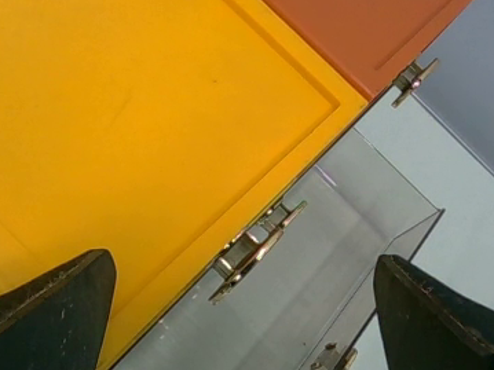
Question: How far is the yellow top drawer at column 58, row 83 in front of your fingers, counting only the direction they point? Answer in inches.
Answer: roughly 2.6 inches

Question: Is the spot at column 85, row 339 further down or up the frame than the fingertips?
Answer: down

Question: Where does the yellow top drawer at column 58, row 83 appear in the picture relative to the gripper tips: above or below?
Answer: above

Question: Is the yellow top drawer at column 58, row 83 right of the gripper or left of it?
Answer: left

